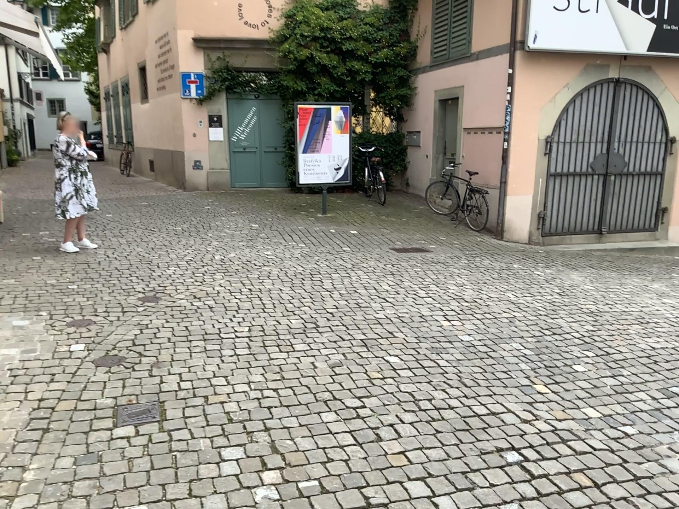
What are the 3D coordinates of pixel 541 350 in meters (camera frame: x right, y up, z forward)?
(1.57, -0.72, 4.26)

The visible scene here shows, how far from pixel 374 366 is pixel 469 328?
1.25 meters

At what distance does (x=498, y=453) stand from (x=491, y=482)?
27 cm

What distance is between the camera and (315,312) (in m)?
4.84

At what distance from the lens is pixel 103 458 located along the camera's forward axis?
253 cm

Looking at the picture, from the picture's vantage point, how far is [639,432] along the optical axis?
3.08 metres

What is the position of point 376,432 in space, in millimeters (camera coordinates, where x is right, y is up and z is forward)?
(218, -905, 2875)

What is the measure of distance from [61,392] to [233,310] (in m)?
1.79

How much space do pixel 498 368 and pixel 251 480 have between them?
81.3 inches

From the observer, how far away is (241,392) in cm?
324

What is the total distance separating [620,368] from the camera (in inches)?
157

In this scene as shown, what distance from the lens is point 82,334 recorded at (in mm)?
4059

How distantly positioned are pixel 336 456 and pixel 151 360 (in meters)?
1.59

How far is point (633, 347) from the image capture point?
4.43m

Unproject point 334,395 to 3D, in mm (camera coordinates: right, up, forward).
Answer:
(2, -815, 3273)

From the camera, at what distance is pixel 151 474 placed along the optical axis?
242 centimetres

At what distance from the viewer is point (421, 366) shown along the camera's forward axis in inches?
149
